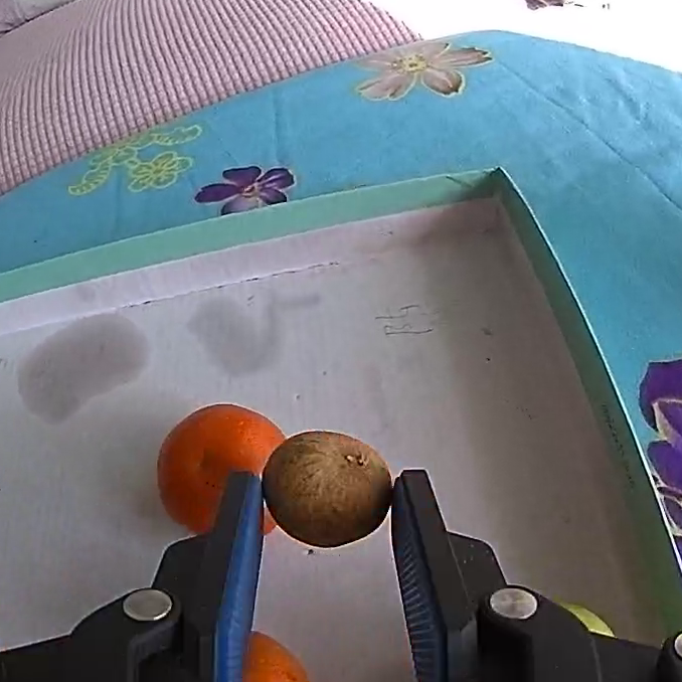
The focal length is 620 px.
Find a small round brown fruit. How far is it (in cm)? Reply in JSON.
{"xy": [325, 485], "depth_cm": 11.5}
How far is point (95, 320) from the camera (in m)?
0.248
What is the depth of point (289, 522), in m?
0.117
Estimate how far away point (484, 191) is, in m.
0.221
